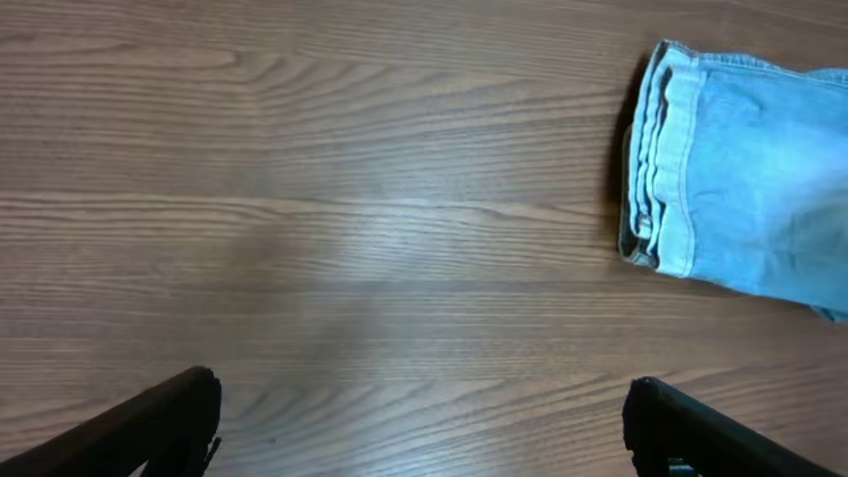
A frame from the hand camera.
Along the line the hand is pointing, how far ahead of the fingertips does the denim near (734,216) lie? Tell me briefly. I'd say 12.1 in.
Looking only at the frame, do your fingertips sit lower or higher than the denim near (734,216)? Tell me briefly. In the frame, the fingertips appear lower than the denim near (734,216).
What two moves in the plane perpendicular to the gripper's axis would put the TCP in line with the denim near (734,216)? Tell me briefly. Move 11.6 in to the right and 3.5 in down.
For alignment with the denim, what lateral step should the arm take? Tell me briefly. Just about 11.6 in to the right.
